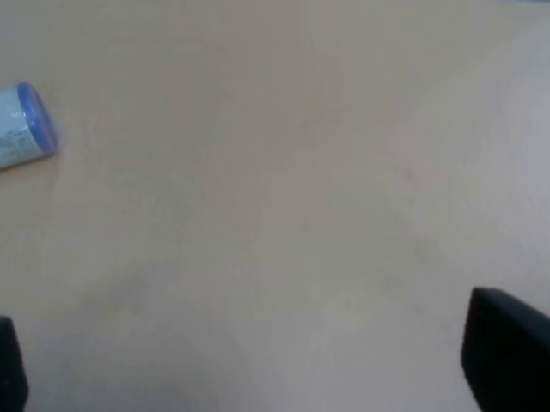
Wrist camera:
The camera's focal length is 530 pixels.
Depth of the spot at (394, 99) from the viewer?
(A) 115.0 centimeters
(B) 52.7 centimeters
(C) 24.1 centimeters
(B) 52.7 centimeters
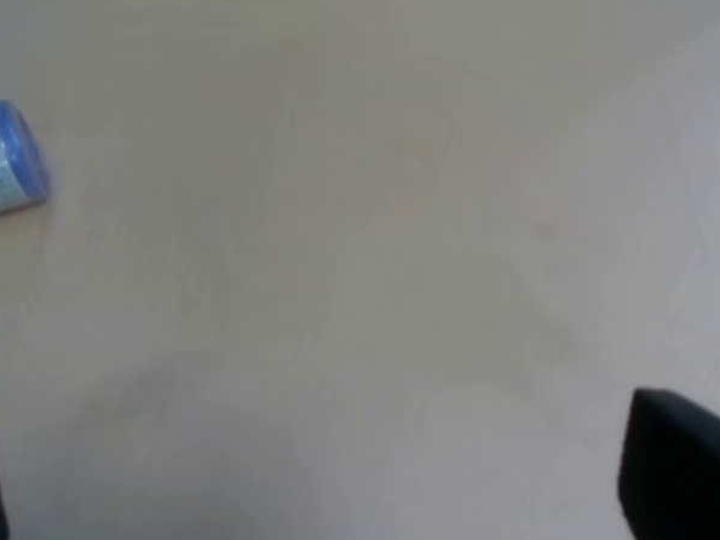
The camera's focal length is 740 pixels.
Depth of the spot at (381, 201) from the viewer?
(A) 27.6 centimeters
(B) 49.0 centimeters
(B) 49.0 centimeters
